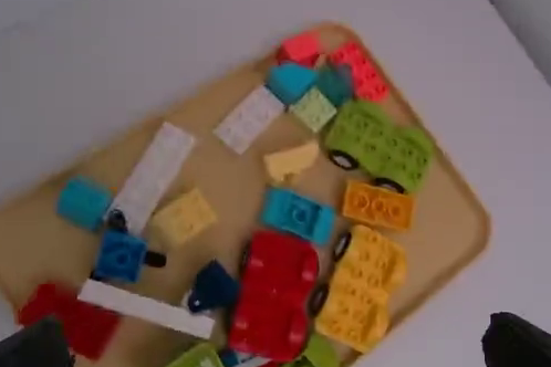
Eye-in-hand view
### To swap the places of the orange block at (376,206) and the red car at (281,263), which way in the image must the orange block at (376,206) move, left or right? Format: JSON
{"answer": "left"}

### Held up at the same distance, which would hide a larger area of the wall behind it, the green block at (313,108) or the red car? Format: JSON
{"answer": "the red car"}

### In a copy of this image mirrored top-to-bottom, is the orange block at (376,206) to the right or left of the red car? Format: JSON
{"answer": "right"}

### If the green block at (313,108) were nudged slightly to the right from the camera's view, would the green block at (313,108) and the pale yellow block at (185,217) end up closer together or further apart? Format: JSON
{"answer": "further apart"}

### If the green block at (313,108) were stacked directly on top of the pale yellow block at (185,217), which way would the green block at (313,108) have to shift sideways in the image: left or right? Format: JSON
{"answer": "left"}

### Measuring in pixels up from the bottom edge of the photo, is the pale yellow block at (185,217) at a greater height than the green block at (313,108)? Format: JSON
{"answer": "no"}

